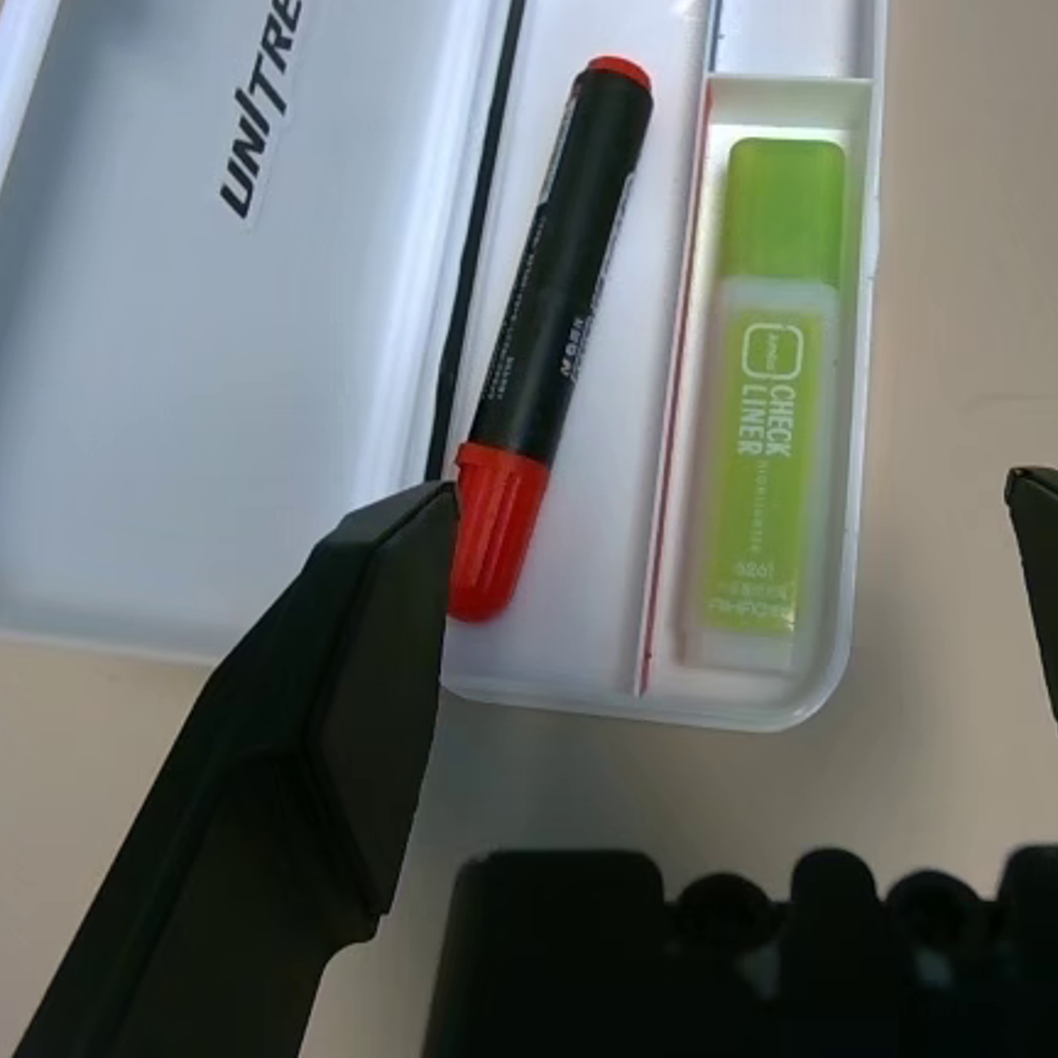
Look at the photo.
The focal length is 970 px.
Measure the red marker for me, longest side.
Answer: 12.1 centimeters.
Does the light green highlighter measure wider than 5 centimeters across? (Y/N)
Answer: N.
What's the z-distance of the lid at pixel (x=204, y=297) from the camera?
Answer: 14.7 centimeters.
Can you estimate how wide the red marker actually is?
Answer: 1.6 centimeters.
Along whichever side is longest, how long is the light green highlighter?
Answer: 11.2 centimeters.
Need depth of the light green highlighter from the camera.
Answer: 18.6 centimeters.
